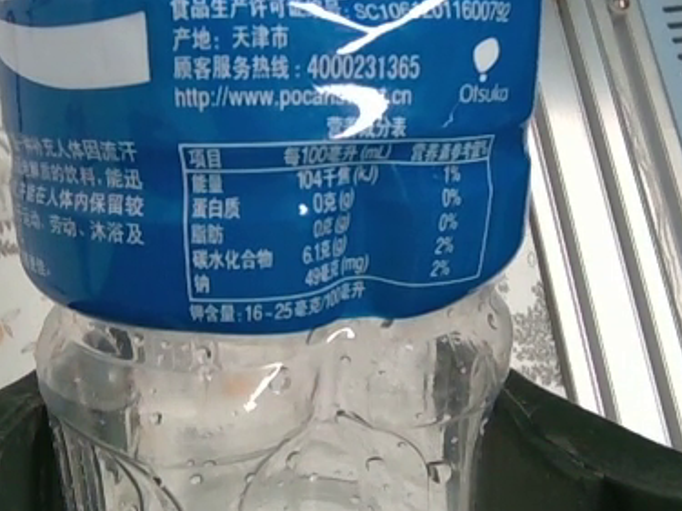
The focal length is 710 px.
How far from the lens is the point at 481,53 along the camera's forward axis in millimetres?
71

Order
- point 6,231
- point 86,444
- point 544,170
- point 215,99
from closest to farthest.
point 215,99
point 86,444
point 6,231
point 544,170

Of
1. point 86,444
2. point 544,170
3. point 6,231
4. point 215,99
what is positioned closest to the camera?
point 215,99

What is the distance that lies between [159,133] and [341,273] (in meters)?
0.022

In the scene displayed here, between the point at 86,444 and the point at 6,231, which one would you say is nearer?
the point at 86,444

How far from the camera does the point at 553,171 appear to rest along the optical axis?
0.402m

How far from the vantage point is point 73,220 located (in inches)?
2.73

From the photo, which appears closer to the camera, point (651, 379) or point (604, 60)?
point (651, 379)

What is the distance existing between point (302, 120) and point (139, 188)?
0.054 feet

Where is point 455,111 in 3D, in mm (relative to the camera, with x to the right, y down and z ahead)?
(11, -14, 70)

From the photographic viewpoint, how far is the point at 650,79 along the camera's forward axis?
422mm

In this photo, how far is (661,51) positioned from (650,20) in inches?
0.82

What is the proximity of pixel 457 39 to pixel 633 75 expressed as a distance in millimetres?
394

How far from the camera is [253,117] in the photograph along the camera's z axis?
6.3 cm

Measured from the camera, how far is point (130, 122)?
6.4 cm

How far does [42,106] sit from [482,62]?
44mm

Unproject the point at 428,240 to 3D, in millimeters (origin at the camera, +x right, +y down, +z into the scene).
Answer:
(9, -1, 72)

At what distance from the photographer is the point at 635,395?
1.216 ft

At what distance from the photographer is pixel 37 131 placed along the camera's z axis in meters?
0.069

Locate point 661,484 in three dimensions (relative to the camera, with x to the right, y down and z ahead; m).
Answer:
(0.031, 0.022, 0.072)

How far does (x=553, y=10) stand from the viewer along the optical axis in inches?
17.04

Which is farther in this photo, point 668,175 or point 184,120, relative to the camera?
point 668,175

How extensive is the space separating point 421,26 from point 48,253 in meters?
0.044
